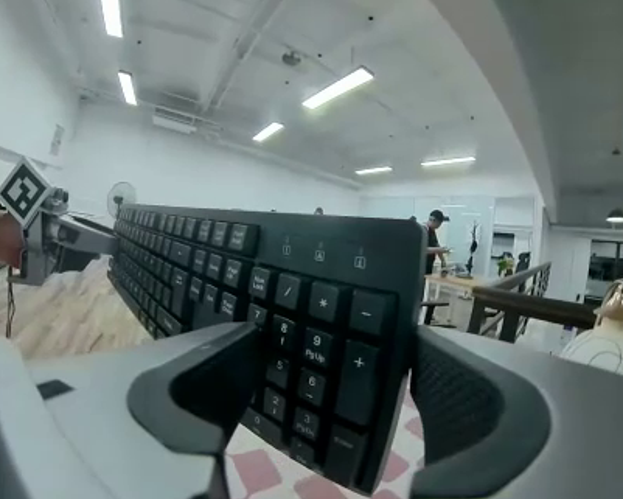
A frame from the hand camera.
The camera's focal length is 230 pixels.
Point (473, 168) is how far from the camera? I need it in m.
=> It's roughly 4.56m from the lens.
Need the farther of point (536, 122) and point (250, 118) from the camera.
=> Point (250, 118) is the farther one.
Order point (376, 280) and point (460, 87) by distance to the camera: which is closest?
=> That's point (376, 280).
What's the z-distance of point (372, 182) from the camera? I need it in m.
=> Around 6.96m.
